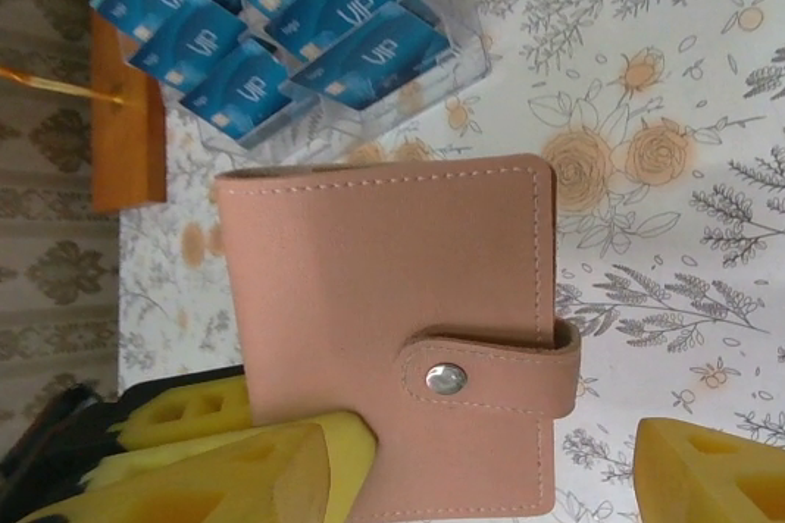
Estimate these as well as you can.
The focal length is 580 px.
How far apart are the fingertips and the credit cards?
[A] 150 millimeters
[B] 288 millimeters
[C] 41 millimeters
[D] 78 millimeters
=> [B]
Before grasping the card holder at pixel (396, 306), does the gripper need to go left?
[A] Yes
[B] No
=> [A]
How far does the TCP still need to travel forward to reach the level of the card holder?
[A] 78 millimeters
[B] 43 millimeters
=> [B]
